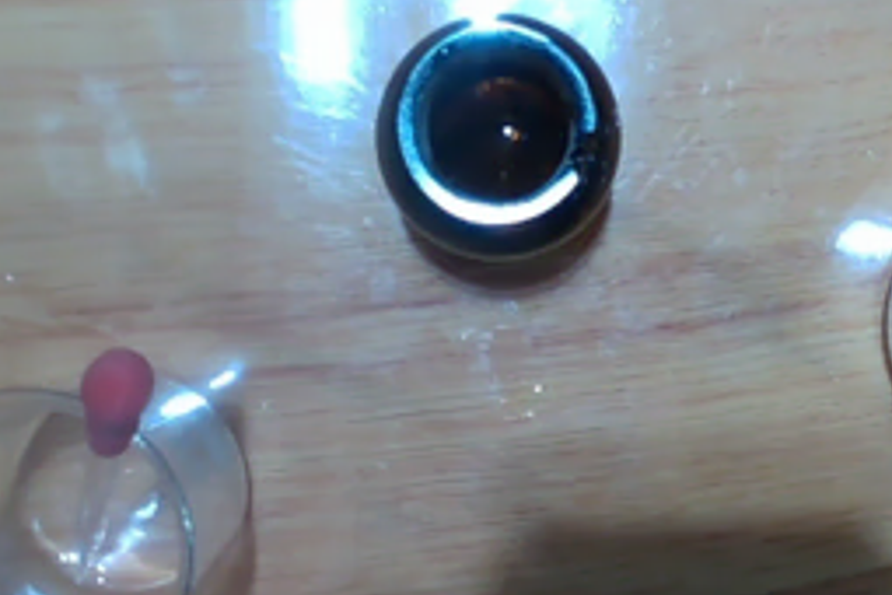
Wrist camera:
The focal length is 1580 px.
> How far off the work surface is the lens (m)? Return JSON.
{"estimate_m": 0.426}
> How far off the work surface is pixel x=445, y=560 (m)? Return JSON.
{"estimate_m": 0.000}
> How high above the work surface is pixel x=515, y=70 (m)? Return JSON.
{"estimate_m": 0.092}
